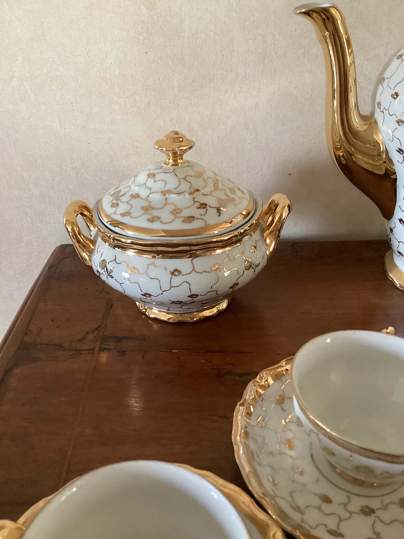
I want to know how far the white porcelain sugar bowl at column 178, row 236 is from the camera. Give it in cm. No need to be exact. The white porcelain sugar bowl at column 178, row 236 sits about 34 cm away.
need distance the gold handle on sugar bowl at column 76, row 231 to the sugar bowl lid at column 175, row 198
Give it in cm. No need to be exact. Approximately 8 cm.
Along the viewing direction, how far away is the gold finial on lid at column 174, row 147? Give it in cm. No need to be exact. About 36 cm.
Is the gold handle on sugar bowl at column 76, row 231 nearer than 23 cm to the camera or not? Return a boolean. False
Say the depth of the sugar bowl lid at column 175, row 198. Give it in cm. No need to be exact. Roughly 35 cm.
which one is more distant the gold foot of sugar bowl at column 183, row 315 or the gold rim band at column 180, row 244 It's the gold foot of sugar bowl.
